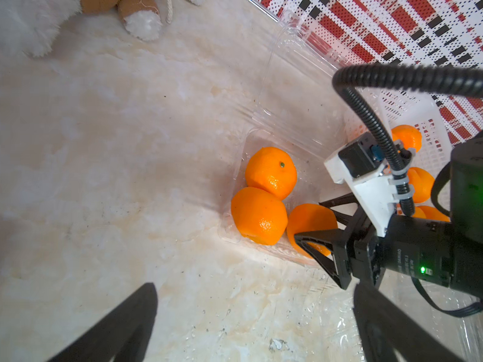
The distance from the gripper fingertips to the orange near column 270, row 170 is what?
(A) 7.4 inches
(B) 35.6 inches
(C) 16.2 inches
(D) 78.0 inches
(A)
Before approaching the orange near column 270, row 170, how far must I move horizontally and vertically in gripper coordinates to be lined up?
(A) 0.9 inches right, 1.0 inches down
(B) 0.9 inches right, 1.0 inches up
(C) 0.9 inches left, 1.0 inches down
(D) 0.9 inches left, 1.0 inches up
(A)
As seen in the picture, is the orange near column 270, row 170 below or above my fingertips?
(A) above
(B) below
(A)
